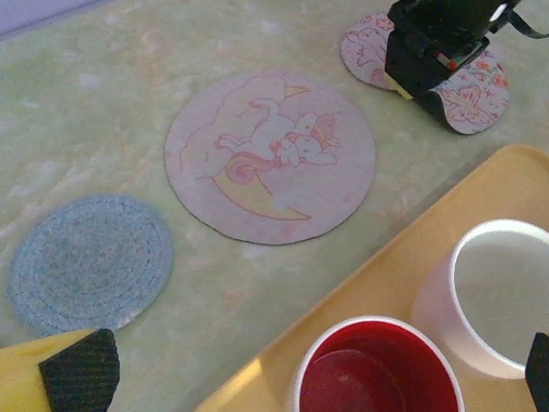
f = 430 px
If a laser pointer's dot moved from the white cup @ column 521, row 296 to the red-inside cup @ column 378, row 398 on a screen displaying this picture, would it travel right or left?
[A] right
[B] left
[B]
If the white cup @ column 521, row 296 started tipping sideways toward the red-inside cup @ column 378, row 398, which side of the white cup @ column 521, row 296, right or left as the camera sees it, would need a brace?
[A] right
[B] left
[B]
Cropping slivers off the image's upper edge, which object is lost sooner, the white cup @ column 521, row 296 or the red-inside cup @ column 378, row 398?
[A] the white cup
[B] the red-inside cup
[A]
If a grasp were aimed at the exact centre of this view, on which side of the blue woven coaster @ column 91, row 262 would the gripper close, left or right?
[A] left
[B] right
[B]
